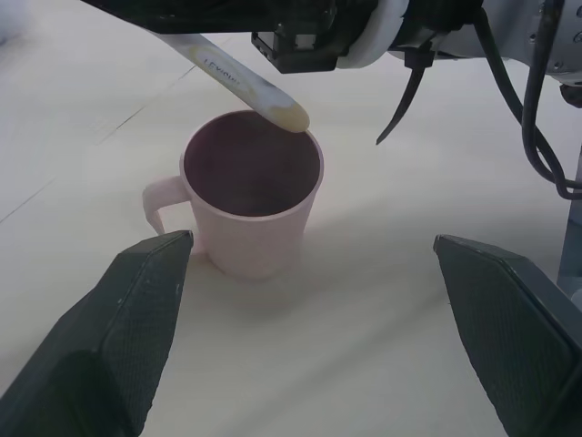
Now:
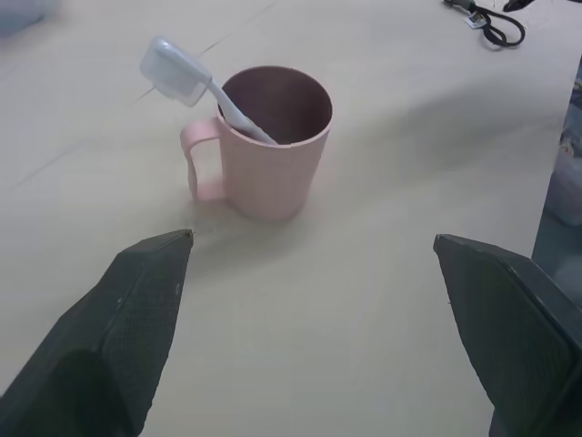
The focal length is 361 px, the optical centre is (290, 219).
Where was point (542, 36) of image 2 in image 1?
hidden
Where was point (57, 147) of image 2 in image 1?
[13, 198]
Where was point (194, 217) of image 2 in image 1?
hidden
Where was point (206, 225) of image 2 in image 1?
hidden
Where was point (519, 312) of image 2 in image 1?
on the gripper
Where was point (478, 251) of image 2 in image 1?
on the gripper
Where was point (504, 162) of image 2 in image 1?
[502, 190]
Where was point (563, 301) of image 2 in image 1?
on the gripper
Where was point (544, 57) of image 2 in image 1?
hidden
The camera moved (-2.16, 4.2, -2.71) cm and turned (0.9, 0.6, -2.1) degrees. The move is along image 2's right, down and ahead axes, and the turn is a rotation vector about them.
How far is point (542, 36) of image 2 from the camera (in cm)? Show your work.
Same point in image 1: hidden, so can't triangulate
Depth by eye ~ 46.9 cm
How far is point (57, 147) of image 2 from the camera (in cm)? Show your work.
Same point in image 1: (13, 198)
Lens distortion: small
With the camera's turn undone = (13, 198) rotated by (-0.9, -0.6, 2.1) degrees = (8, 193)
Disparity in x = 8 - 57 = -49 px
Pixels from centre = 8 - 290 = -282 px
Depth = (focal length * move right - pixels from centre * move ahead) / disparity = (361 * (-2.16) - (-282) * (-2.71)) / (-49) = (-779.76 - 764.22) / (-49) = -1543.98 / (-49) = 31.5 cm
